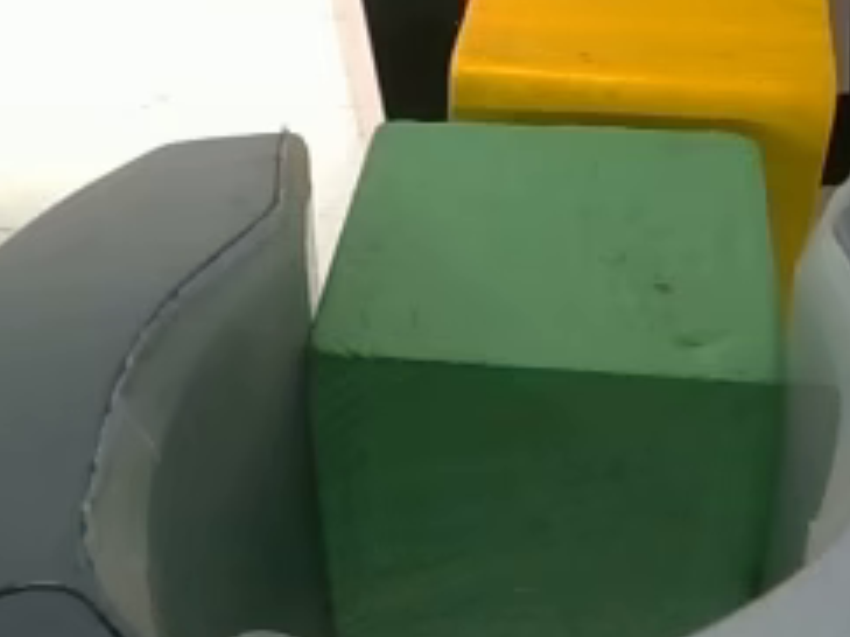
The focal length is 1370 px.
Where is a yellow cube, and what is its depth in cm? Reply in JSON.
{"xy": [603, 19], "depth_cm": 15.3}
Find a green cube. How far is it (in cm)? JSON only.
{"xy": [547, 351], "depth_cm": 11.0}
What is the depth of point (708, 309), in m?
0.11
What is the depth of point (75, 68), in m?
0.26
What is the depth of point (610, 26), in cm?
15.2
